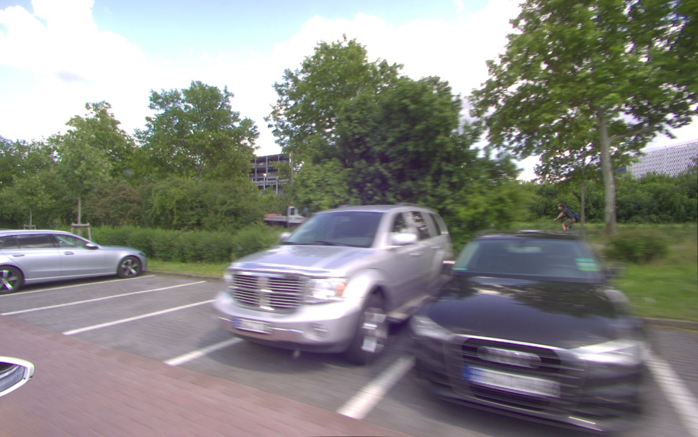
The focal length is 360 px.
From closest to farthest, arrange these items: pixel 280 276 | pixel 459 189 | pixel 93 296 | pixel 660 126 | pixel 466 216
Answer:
1. pixel 280 276
2. pixel 93 296
3. pixel 466 216
4. pixel 459 189
5. pixel 660 126

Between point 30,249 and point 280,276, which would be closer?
point 280,276

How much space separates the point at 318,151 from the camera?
14.5 meters

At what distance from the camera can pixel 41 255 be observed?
8.93 m

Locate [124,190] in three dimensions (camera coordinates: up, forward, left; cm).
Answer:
(208, 2229, 1402)

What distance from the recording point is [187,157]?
28645 mm

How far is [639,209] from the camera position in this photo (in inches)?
1567

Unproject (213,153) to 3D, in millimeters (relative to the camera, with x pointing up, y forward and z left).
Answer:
(5996, 30964, 11800)

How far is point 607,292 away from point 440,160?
1033 centimetres

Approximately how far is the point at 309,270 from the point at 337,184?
869 cm

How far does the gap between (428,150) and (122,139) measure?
118ft

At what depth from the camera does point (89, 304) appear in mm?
7153

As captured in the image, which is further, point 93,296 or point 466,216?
point 466,216

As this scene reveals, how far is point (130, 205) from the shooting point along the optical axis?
867 inches

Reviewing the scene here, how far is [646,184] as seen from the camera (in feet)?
147

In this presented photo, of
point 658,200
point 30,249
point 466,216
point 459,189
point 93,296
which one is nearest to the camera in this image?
point 93,296

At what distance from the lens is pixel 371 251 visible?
4344mm

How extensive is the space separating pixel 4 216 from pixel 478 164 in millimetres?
37559

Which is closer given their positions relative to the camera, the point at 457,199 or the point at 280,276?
the point at 280,276

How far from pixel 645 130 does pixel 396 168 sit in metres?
14.0

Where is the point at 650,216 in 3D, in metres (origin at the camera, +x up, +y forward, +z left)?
(0.87, 38.97, -32.89)

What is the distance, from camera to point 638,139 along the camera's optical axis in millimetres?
19465

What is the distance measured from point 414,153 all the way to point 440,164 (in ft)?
3.20
